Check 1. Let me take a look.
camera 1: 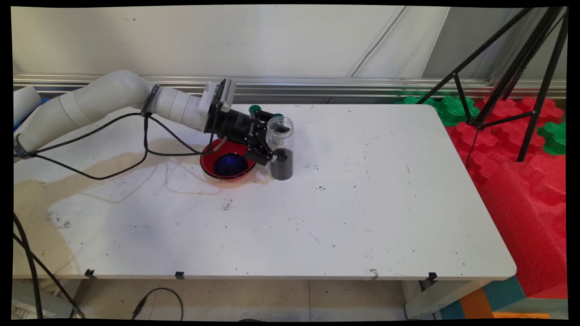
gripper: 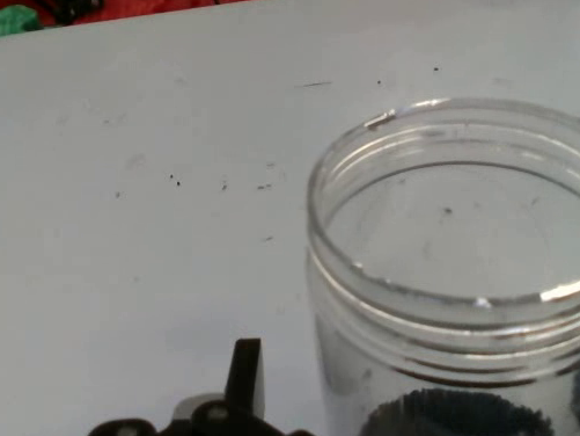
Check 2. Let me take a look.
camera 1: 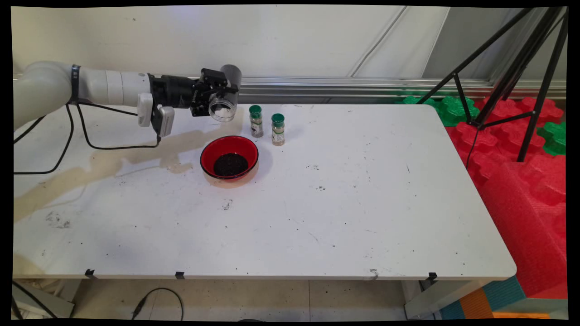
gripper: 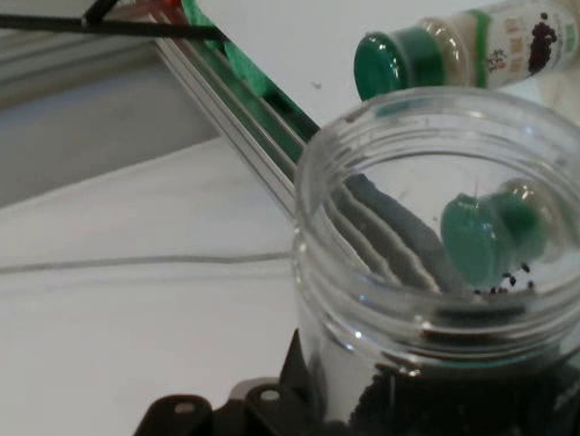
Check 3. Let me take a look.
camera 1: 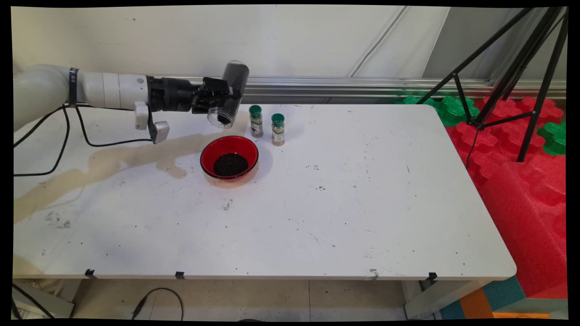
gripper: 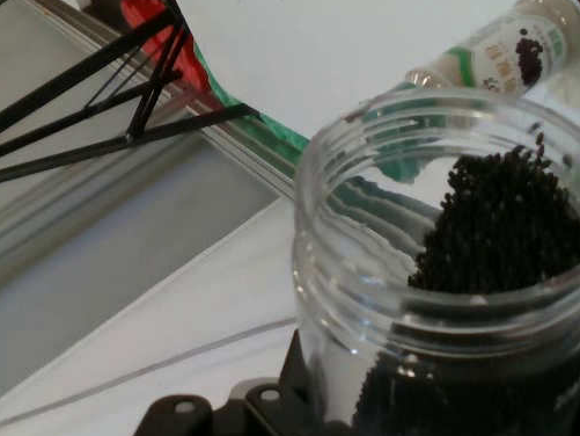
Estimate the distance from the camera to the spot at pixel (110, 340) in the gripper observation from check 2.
72.5 cm
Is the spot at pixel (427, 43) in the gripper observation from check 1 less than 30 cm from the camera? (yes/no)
No
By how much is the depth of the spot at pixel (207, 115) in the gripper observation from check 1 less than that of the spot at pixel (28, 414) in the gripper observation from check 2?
14.8 cm
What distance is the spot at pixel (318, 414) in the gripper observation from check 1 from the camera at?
30.9 cm
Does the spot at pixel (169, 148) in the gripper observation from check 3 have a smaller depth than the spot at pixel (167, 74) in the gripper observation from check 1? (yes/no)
No
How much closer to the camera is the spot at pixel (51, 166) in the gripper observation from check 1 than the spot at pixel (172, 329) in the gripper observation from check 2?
24.0 cm
